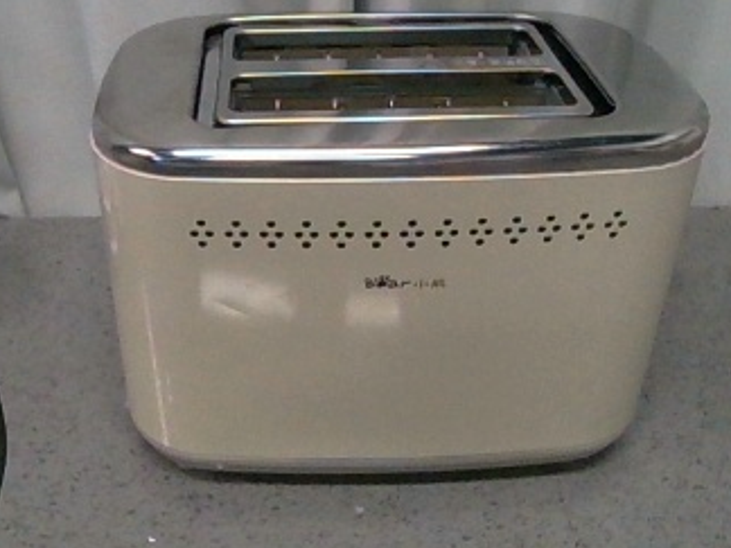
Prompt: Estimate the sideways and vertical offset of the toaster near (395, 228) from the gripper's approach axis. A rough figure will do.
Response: right: 3 centimetres / down: 11 centimetres

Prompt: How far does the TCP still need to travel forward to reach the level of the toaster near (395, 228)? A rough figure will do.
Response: 22 centimetres

